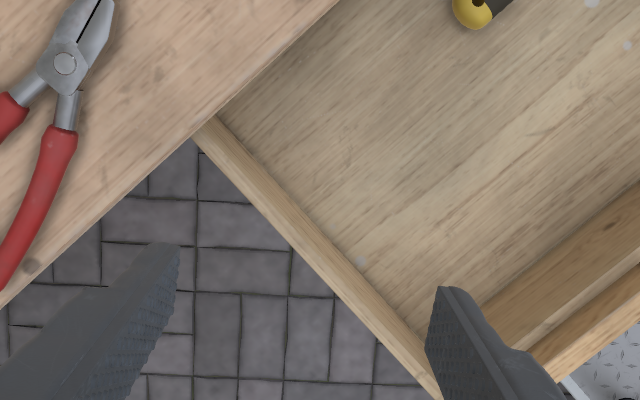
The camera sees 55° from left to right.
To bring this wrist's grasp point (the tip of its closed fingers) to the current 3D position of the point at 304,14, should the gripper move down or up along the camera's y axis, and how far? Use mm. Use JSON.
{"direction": "up", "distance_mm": 129}

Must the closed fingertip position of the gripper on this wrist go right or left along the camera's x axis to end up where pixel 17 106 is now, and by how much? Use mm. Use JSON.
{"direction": "left", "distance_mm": 149}

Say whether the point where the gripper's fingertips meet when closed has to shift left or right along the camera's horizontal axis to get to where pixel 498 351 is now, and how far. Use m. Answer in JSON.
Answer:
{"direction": "right", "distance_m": 0.051}

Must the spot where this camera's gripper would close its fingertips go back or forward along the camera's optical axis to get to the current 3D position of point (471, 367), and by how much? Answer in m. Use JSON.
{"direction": "back", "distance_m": 0.048}

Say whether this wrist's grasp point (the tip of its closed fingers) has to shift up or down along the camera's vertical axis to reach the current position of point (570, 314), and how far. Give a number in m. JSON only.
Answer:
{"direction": "down", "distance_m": 0.050}

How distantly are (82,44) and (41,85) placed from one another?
0.030 metres

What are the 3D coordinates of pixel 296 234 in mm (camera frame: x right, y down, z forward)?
(-16, 24, 428)

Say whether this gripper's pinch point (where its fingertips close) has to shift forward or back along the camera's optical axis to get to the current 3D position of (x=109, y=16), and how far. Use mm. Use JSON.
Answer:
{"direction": "forward", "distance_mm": 98}

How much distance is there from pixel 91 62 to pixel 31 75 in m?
0.032

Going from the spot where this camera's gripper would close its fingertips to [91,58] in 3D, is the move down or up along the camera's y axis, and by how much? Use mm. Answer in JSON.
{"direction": "up", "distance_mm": 104}

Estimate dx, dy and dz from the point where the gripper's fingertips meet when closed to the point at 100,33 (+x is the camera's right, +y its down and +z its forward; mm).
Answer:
(-104, -116, 100)

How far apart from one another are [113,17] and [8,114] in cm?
7.3

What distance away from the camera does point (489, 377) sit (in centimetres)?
14.6

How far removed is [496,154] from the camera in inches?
19.64

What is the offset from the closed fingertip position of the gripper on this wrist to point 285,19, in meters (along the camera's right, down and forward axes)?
(-0.013, -0.127, 0.113)

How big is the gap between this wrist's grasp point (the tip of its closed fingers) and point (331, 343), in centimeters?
114.5

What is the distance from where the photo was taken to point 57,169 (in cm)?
32.0

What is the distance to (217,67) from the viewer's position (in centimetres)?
32.4

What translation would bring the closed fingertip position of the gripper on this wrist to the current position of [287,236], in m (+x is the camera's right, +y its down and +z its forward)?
(-0.018, -0.008, 0.222)

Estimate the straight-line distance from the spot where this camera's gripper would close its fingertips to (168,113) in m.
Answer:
0.165
